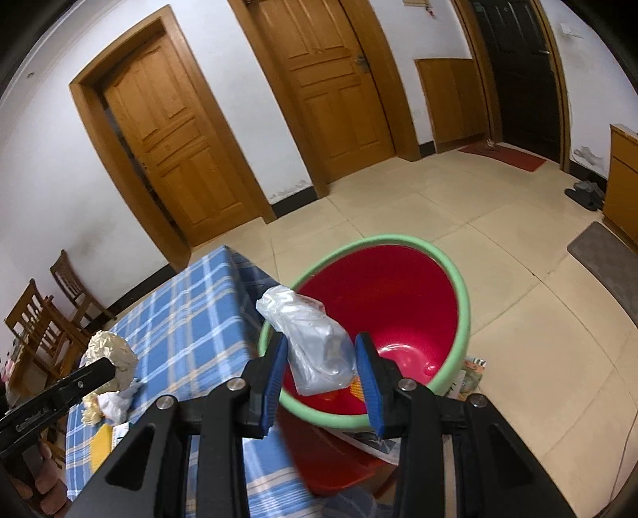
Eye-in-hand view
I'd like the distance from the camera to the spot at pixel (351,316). 41.6 cm.
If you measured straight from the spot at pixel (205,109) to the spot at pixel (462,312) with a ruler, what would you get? 177.1 cm.
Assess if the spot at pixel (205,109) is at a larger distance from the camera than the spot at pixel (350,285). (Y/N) Y.
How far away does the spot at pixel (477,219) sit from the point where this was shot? 106.0 cm.
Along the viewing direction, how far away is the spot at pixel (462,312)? 20.0 cm.
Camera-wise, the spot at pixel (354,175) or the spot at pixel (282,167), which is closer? The spot at pixel (282,167).
